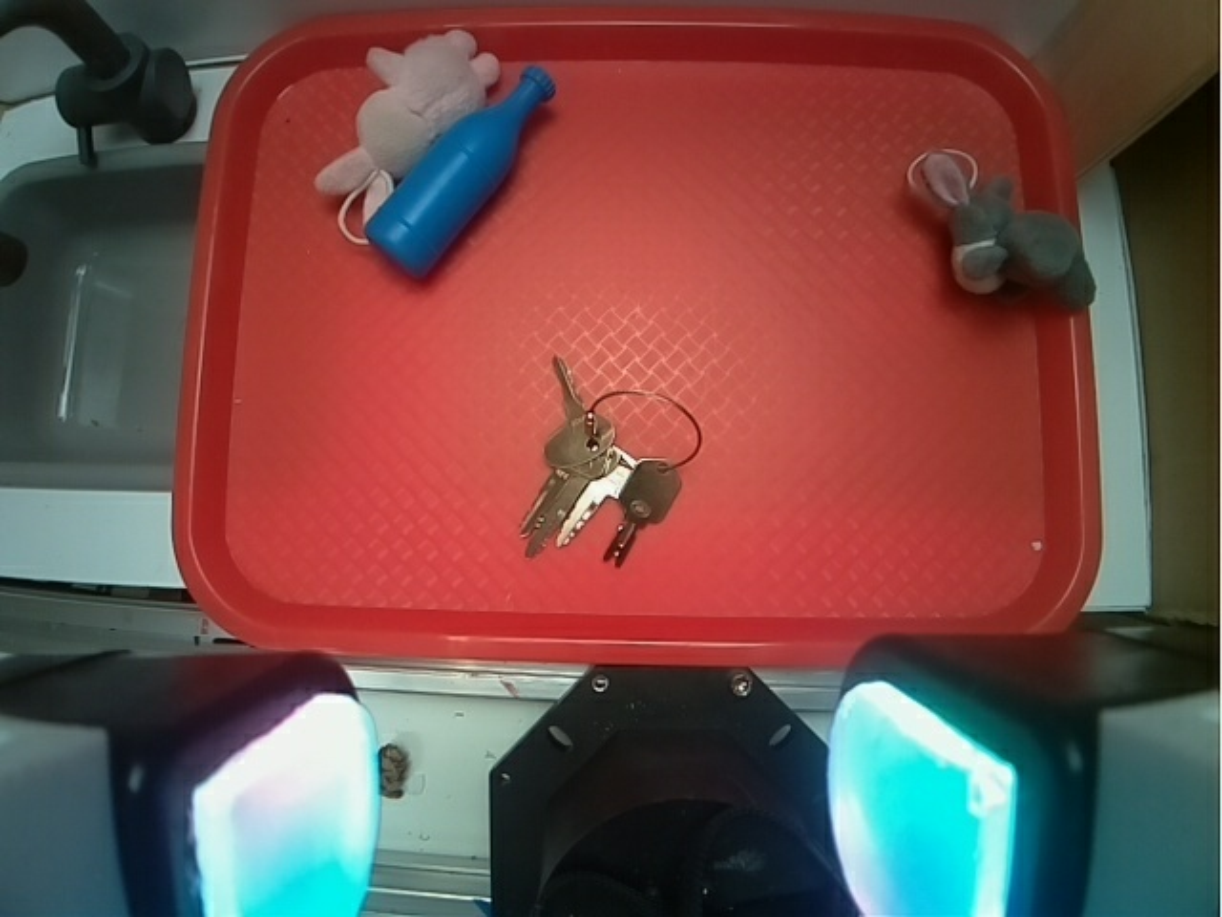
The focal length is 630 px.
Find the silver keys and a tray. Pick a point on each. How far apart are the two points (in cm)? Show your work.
Silver keys: pixel (602, 480), depth ≈ 29.2 cm
Tray: pixel (289, 572), depth ≈ 29.5 cm
Difference in the image plane ≈ 15.5 cm
Depth difference = 29.5 - 29.2 = 0.3 cm
Total distance = √(difference in the image plane² + depth difference²) = √(15.5² + 0.3²) = 15.5 cm
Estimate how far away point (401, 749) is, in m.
0.294
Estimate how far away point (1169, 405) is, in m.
0.279
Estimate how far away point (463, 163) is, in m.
0.290
